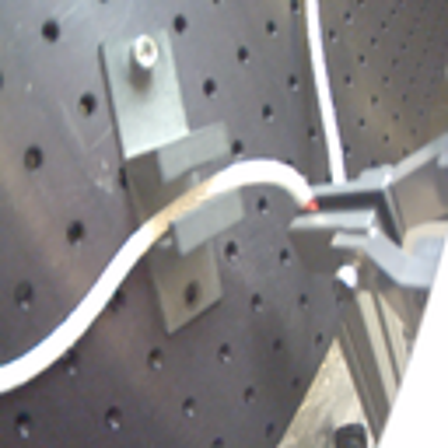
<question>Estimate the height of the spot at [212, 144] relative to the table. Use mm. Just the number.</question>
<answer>28</answer>
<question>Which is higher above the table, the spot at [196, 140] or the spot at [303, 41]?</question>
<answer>spot at [196, 140]</answer>
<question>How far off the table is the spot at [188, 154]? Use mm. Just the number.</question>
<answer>28</answer>
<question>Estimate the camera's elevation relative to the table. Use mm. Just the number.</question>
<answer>129</answer>
